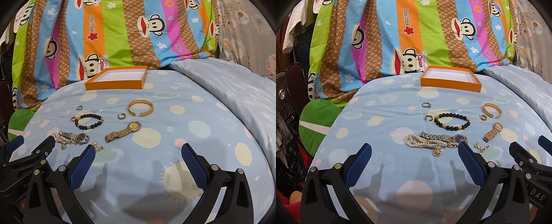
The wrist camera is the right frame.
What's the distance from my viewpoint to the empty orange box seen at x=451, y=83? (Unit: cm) about 31.0 cm
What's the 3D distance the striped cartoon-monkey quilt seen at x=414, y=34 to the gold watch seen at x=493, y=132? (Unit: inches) about 24.4 in
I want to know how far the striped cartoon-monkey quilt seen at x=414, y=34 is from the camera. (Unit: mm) about 504 mm
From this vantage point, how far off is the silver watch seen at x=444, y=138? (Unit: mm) about 169 mm
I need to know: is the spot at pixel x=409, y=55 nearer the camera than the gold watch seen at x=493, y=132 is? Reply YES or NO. NO
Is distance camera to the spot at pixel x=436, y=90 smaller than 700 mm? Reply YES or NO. YES
